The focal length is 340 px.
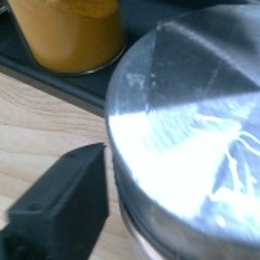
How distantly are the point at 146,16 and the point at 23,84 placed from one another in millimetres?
82

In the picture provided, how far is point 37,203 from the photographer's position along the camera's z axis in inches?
2.70

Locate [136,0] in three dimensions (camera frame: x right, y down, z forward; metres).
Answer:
(0.005, -0.083, 0.222)

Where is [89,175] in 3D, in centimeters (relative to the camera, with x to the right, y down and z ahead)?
(-0.9, 1.1, 8.3)

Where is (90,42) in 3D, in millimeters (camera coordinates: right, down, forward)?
(-18, -43, 171)

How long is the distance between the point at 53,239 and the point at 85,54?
0.410 feet

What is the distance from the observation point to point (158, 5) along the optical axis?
0.712ft

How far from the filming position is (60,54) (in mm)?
175

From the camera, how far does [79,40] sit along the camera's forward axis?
169 millimetres

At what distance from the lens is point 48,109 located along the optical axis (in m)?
0.19

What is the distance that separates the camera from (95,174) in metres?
0.09

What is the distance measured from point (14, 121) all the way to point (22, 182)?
0.04 metres

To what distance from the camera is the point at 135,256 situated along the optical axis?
13.2cm

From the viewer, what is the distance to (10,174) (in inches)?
6.54

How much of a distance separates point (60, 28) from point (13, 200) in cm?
8.0

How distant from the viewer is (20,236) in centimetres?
6.6
